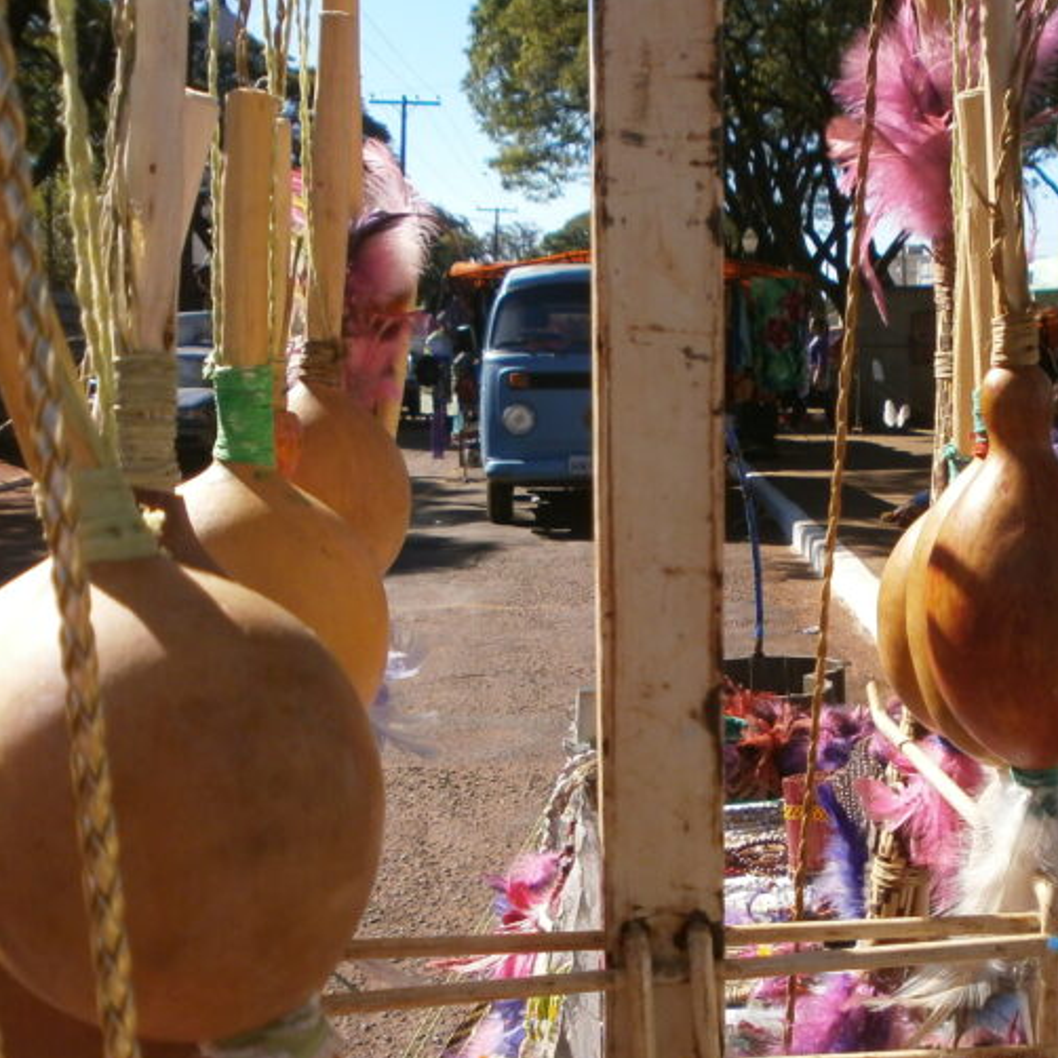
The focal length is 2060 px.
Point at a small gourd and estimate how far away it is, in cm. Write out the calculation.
Pixel: (350, 466)
Edges: (302, 382), (401, 553)
Span in pixels = √((401 - 302)² + (553 - 382)²) = 198 px
Real span ≈ 10.7 cm
Distance from the camera = focal length × real span / span in pixels = 2060 × 10.7 / 198 = 111.3 cm
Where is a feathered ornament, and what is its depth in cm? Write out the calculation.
Pixel: (384, 281)
Edges: (371, 409), (393, 152)
Span in pixels = √((393 - 371)² + (409 - 152)²) = 258 px
Real span ≈ 15.2 cm
Distance from the camera = focal length × real span / span in pixels = 2060 × 15.2 / 258 = 121.4 cm
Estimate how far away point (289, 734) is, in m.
0.64
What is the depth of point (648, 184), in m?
0.83
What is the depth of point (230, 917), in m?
0.64
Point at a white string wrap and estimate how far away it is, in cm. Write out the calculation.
Pixel: (148, 418)
Edges: (146, 350), (150, 487)
Span in pixels = √((150 - 146)² + (487 - 350)²) = 137 px
Real span ≈ 4.9 cm
Distance from the camera = focal length × real span / span in pixels = 2060 × 4.9 / 137 = 73.7 cm
